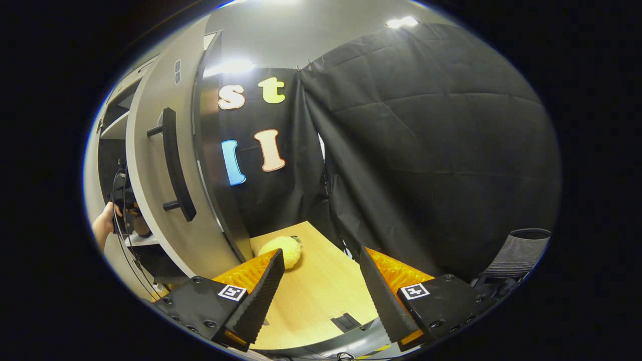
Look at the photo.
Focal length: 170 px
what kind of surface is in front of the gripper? it's a light, wood-coloured flat surface.
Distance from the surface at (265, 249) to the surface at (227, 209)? About 261 mm, straight-line.
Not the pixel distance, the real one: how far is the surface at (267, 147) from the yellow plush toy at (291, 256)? Roughly 780 mm in a straight line.
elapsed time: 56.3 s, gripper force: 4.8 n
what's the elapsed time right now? the elapsed time is 56.3 s.
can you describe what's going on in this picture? it's a fisheye view from a gripper with two orange and black jaws pointing into the scene. a wooden surface sits in front of black sheeting with colourful letters on it. there's a pale door or panel with a dark handle on the left, and part of someone's hand at the far left edge.
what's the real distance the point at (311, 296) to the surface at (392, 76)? Estimated: 1005 mm.
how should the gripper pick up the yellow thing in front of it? open the jaws wide enough to go around it, then close gently since it looks soft and rounded.
